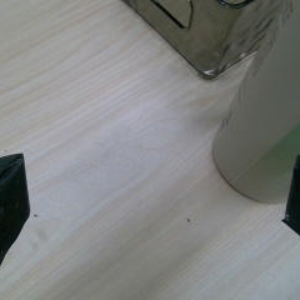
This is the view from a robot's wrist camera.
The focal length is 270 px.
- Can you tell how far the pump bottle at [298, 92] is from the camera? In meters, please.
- 0.114 m.
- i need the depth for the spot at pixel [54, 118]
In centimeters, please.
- 23.1 cm.
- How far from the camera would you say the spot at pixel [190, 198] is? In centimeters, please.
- 20.4 cm.
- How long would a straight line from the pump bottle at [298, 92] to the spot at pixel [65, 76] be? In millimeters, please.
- 199 mm.
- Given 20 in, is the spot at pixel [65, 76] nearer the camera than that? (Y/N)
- Y.
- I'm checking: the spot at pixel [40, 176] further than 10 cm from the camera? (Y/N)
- Y.
